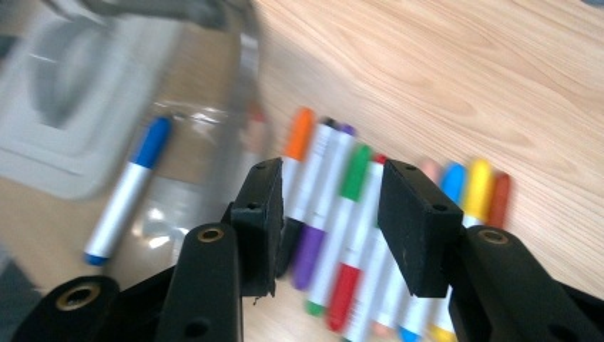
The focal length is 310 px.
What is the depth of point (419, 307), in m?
0.216
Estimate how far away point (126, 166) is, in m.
0.280
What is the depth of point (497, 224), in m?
0.221
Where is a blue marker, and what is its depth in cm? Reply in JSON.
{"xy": [126, 188], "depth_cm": 26.5}
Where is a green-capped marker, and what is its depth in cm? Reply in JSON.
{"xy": [351, 207], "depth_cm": 24.0}
